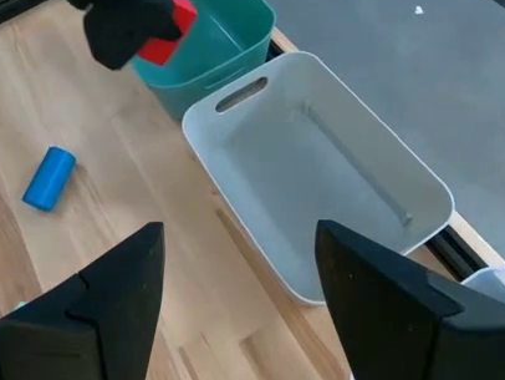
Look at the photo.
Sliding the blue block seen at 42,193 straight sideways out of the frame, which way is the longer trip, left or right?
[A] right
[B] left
[A] right

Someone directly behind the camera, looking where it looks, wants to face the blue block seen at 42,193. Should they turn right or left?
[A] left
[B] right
[A] left

